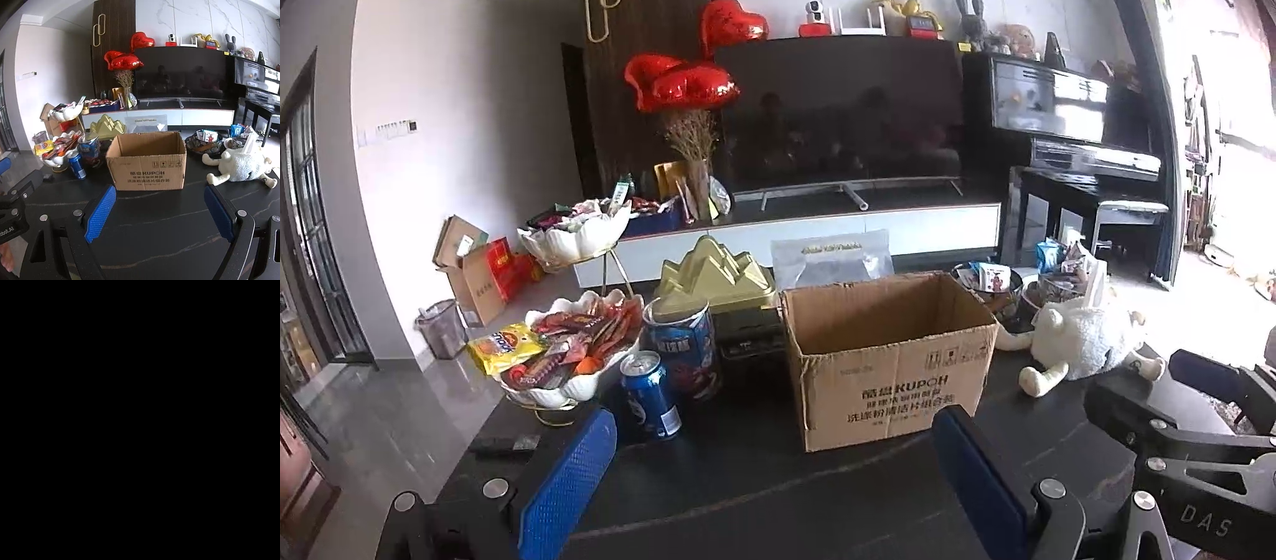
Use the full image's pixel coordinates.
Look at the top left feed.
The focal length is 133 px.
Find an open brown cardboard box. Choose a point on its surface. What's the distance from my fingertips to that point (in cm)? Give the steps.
Where the fingertips would meet: pixel (161, 184), depth ≈ 12.9 cm
Open brown cardboard box: pixel (147, 165), depth ≈ 37.5 cm
Forward = object depth - fingertip depth = 37.5 - 12.9 = 24.6 cm
Right of the fingertips ≈ -3.7 cm
Down from the fingertips ≈ 1.3 cm
Distance = √(forward² + right² + down²) = √(24.6² + (-3.7)² + 1.3²) = 24.9 cm
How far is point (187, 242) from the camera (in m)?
0.278
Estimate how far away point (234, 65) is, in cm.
123.8
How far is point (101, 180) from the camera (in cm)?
48.4
